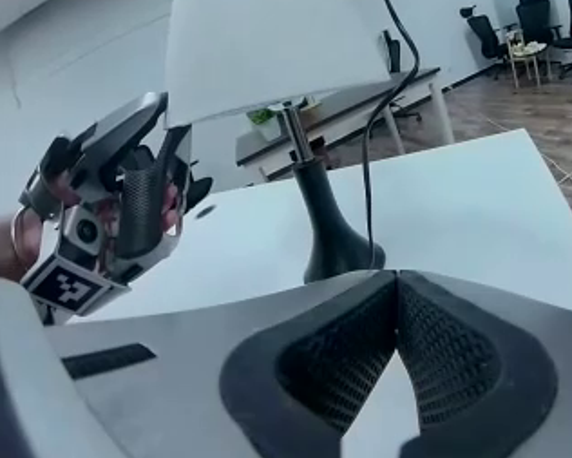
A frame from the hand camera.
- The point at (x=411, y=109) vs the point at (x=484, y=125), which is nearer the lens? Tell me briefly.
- The point at (x=484, y=125) is closer to the camera.
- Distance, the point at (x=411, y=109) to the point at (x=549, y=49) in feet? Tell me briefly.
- 7.3 ft
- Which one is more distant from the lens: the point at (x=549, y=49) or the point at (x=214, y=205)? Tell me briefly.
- The point at (x=549, y=49) is deeper.
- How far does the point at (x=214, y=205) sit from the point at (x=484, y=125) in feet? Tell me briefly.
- About 7.7 ft.
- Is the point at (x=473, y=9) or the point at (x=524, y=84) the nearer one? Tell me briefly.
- The point at (x=524, y=84) sits closer.
